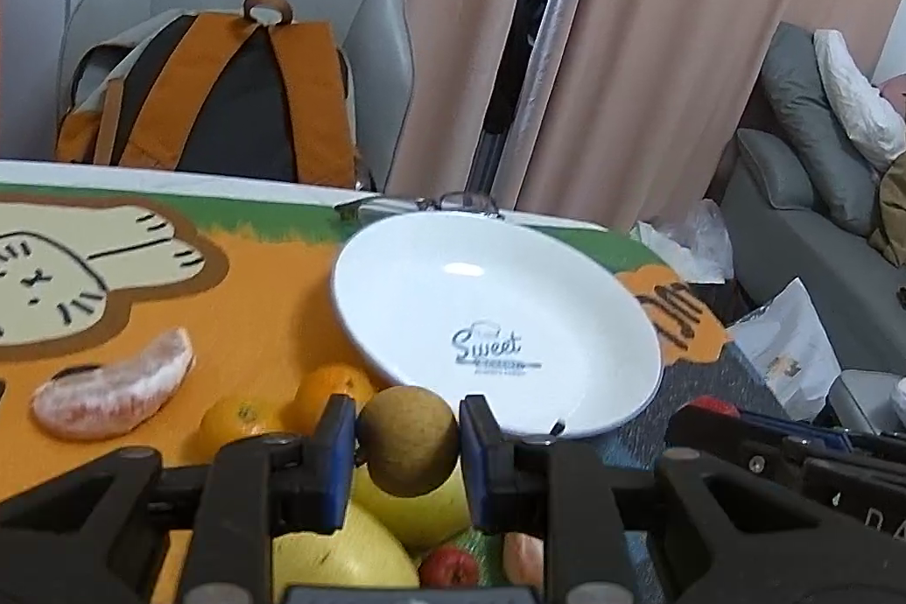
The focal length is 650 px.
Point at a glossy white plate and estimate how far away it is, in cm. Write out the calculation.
Location: (457, 305)
Opposite edges: (338, 256), (657, 386)
Apparent size = √((657 - 338)² + (386 - 256)²) = 344 px
True size ≈ 20.2 cm
Depth = focal length × true size / apparent size = 650 × 20.2 / 344 = 38.2 cm
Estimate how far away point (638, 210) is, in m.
2.017
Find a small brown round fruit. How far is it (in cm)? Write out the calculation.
Location: (408, 431)
Opposite edges: (365, 454), (456, 426)
Apparent size = √((456 - 365)² + (454 - 426)²) = 95 px
True size ≈ 1.9 cm
Depth = focal length × true size / apparent size = 650 × 1.9 / 95 = 13.0 cm
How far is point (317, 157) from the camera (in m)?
0.710
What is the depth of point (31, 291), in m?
0.349
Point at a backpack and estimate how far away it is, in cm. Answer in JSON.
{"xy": [208, 92], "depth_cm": 69.9}
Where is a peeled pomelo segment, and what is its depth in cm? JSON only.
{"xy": [97, 404], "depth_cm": 27.2}
